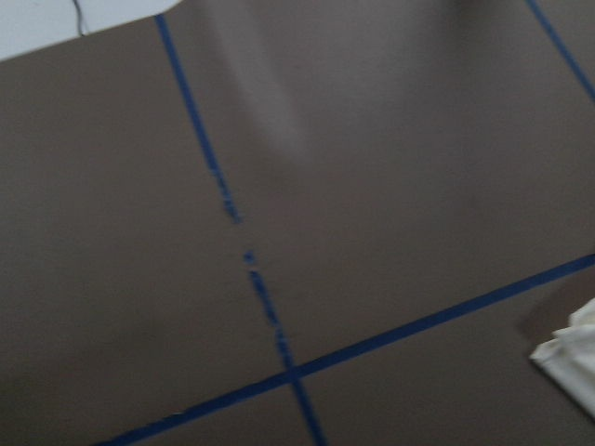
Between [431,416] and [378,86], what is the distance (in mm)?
308

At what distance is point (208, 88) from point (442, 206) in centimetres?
24.7

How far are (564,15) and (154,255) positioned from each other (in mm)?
528

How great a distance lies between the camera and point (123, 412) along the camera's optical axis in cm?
32.4

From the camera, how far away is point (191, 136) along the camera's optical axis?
39.4 centimetres

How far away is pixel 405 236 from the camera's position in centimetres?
39.1

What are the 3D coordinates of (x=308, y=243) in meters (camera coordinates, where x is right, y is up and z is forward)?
(0.009, -0.016, 0.379)

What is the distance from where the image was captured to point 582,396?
36.4 centimetres

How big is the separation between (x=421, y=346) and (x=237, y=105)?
10.71 inches

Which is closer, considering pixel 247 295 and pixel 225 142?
pixel 247 295

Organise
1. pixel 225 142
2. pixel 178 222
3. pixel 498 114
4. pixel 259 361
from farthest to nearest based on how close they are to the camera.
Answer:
pixel 498 114
pixel 225 142
pixel 178 222
pixel 259 361

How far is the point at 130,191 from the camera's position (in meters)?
0.37

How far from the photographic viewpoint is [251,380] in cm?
34.1

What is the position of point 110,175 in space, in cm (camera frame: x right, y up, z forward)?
(-16.2, 4.4, 37.4)

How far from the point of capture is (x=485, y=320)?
374 millimetres

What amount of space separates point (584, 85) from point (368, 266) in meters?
0.33

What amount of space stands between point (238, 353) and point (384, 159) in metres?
0.22

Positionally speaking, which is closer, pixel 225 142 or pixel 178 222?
pixel 178 222

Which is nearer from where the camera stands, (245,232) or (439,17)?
(245,232)

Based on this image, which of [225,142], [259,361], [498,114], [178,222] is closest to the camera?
[259,361]

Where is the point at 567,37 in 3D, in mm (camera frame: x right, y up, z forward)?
(308, 215, 492)

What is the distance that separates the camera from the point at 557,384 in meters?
0.37

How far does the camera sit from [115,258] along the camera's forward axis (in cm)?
35.4
